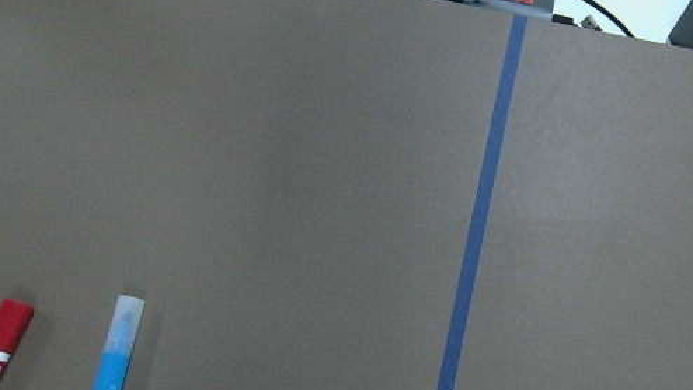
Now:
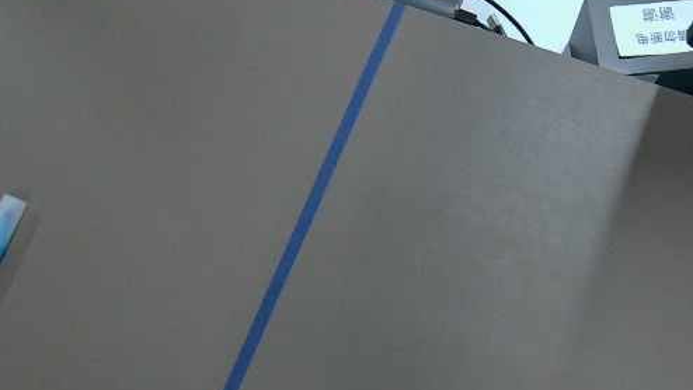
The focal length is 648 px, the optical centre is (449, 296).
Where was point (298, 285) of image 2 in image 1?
[475, 352]
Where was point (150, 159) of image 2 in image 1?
[277, 230]
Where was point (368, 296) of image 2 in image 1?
[555, 353]
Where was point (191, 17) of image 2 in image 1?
[290, 60]
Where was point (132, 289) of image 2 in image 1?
[288, 385]
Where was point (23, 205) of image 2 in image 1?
[141, 304]
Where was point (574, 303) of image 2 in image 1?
out of view
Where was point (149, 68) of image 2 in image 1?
[253, 125]
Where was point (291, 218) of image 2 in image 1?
[451, 276]
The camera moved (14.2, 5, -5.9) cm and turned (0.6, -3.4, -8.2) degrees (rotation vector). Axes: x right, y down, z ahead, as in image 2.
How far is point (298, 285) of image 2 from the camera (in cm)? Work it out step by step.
Same point in image 1: (475, 352)
Lens distortion: small
With the camera's turn undone = (475, 352) rotated by (-0.6, 3.4, 8.2) degrees = (505, 365)
Parallax in x = 505 − 298 = 207 px
Pixels from centre = 505 − 449 = 56 px
Depth = (focal length × move right − pixels from centre × move ahead) / parallax = (648 × 14.2 − 56 × (-5.9)) / 207 = (9201.6 − (-330.4)) / 207 = 9532 / 207 = 46.0 cm
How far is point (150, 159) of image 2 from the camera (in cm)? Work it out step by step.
Same point in image 1: (277, 230)
Lens distortion: small
With the camera's turn undone = (277, 230) rotated by (-0.6, 3.4, 8.2) degrees = (328, 217)
Parallax in x = 328 − 150 = 178 px
Pixels from centre = 328 − 449 = -121 px
Depth = (focal length × move right − pixels from centre × move ahead) / parallax = (648 × 14.2 − (-121) × (-5.9)) / 178 = (9201.6 − 713.9) / 178 = 8487.7 / 178 = 47.7 cm
